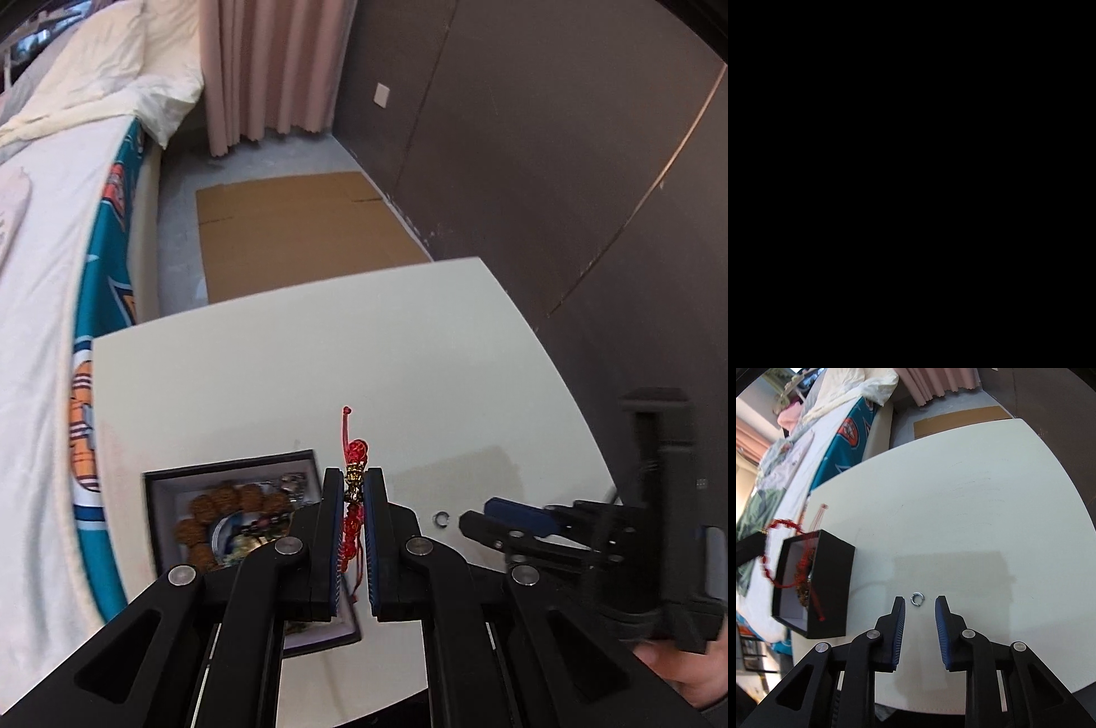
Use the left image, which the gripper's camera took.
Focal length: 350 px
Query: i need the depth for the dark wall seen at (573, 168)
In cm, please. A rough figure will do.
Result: 53 cm
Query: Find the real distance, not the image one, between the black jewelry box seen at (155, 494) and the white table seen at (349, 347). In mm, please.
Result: 197 mm
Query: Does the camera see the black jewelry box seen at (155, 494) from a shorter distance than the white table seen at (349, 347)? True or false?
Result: True
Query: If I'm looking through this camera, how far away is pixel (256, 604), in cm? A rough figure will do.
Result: 5 cm
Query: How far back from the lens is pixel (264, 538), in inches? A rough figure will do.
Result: 7 in
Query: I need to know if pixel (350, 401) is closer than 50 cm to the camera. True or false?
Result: True
